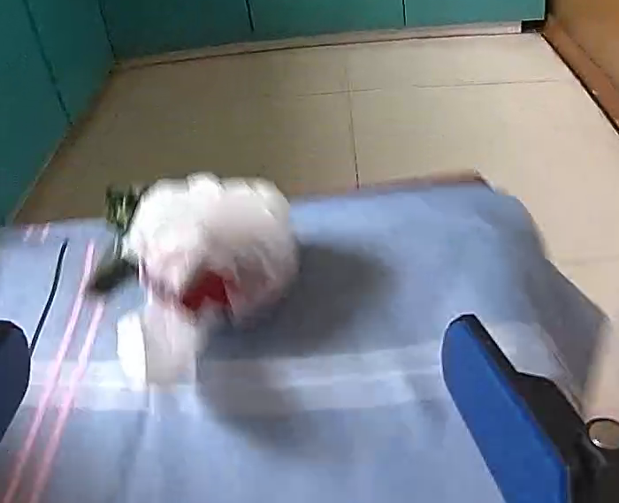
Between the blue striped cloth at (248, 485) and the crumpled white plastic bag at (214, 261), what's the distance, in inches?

3.8

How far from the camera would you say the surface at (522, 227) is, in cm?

29.0

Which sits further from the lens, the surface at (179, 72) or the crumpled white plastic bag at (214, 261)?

surface at (179, 72)

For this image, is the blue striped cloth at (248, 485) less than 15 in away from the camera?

yes

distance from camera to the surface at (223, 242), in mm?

236

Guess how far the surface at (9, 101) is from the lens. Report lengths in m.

0.950

